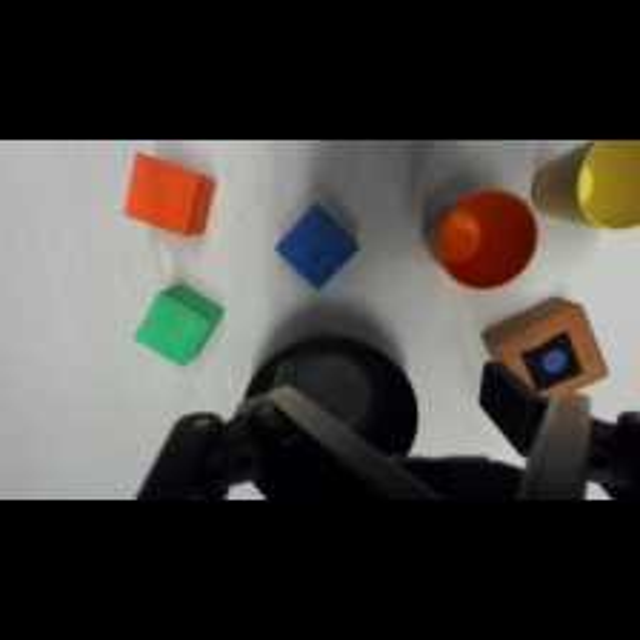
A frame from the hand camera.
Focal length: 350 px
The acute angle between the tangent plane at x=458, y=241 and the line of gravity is 86°.
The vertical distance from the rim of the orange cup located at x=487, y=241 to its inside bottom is 8 cm.
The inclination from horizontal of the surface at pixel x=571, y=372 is 4°.
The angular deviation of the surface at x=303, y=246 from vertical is 90°.
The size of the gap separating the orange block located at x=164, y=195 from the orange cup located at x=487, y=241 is 20 cm.
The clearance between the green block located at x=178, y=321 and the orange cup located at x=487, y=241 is 21 cm.
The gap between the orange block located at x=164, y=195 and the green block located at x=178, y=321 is 5 cm.
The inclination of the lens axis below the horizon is 76°.
